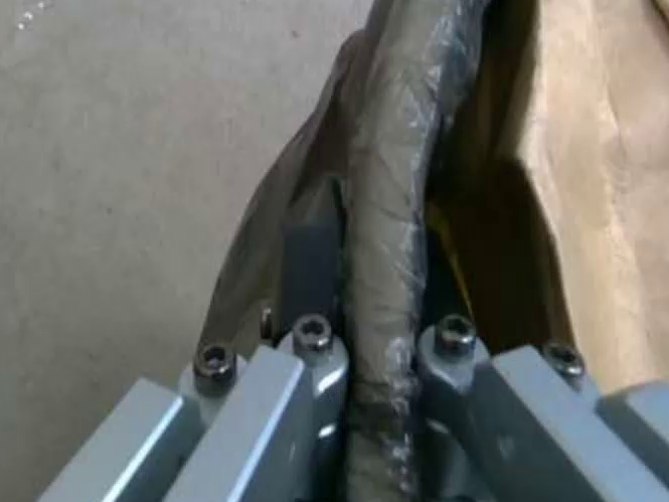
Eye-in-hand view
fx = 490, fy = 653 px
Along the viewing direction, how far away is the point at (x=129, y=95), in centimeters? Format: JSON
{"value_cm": 59.4}

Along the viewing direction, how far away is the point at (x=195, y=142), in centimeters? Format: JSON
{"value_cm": 59.7}

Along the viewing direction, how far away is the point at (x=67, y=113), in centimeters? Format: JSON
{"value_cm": 55.2}

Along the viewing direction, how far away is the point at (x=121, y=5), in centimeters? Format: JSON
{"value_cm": 65.8}

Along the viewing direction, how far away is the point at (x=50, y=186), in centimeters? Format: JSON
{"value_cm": 50.6}

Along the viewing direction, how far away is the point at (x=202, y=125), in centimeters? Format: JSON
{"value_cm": 61.2}

